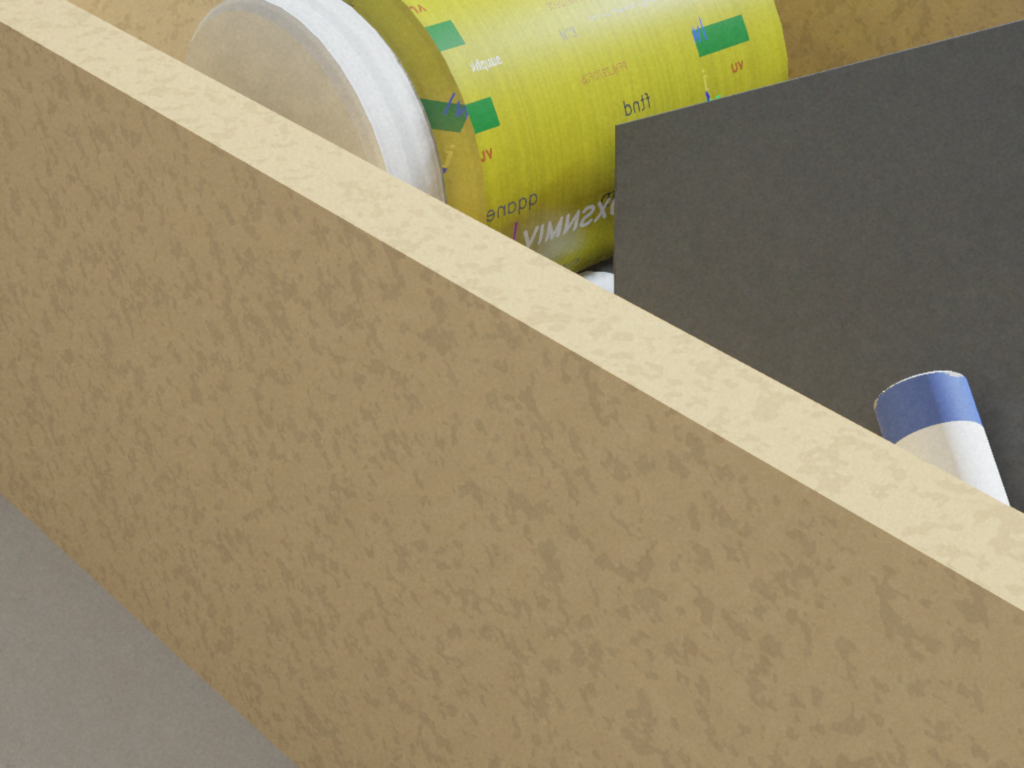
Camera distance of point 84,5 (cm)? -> 37.9 centimetres
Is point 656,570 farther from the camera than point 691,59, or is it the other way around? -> Point 691,59
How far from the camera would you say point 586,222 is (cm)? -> 33.7 centimetres
